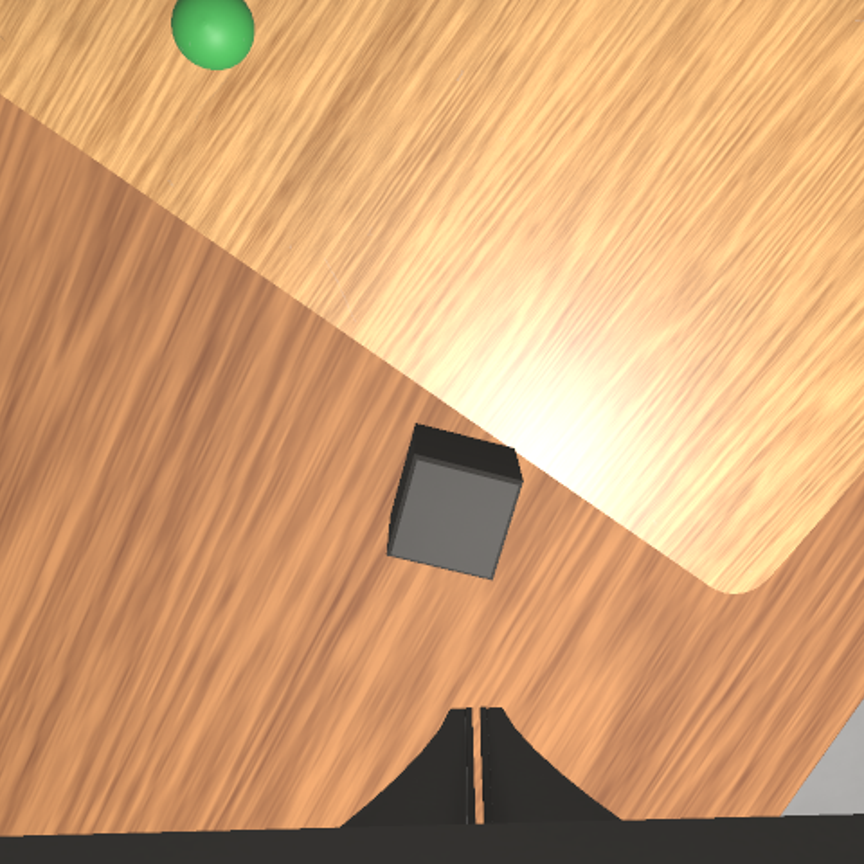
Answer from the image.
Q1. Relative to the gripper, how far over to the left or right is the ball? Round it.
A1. 8 centimetres to the left

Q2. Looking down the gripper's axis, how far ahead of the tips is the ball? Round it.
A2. approx. 22 centimetres

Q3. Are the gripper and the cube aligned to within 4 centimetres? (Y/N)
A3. N

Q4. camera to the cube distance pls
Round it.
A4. approx. 35 centimetres

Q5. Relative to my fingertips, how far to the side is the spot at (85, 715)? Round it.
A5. 15 centimetres to the left

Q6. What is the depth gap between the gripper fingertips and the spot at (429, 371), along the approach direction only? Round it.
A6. approx. 25 centimetres

